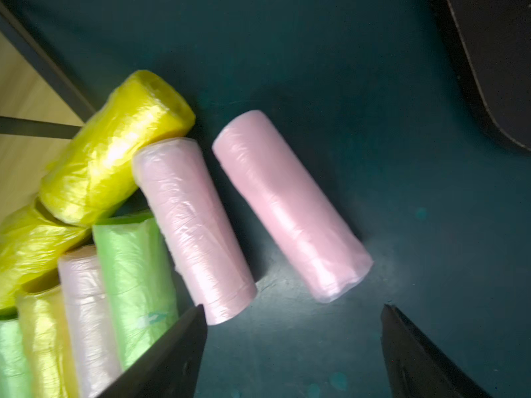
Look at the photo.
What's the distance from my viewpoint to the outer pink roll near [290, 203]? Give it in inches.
6.1in

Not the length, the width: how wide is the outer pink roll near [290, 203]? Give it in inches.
1.9in

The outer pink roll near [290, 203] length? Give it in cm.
13.5cm

